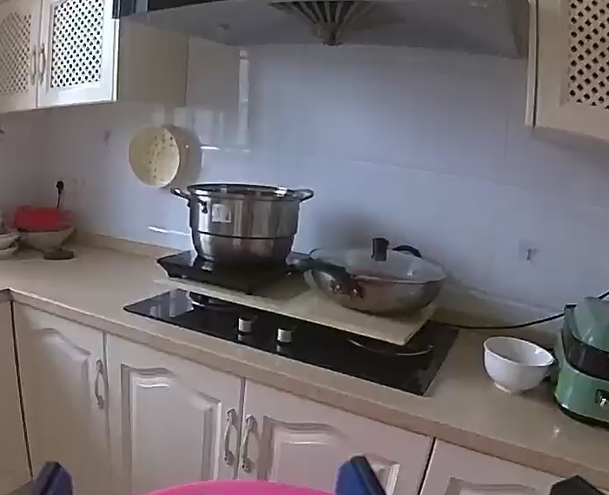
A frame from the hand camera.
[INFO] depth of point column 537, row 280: 131.4 centimeters
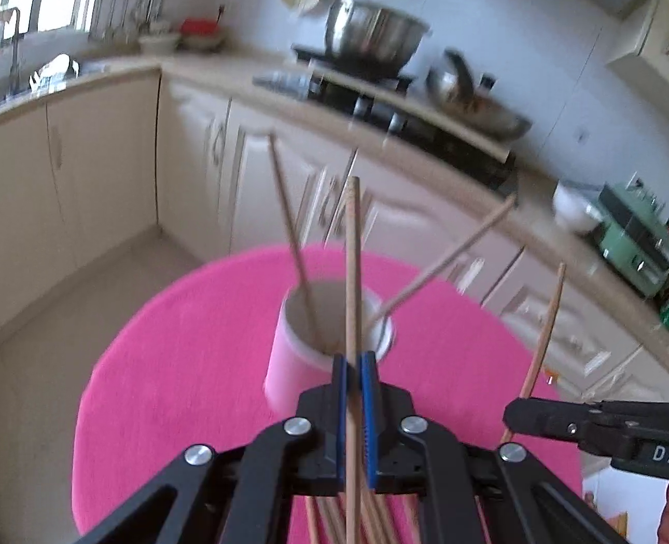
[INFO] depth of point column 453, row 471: 5.8 centimeters
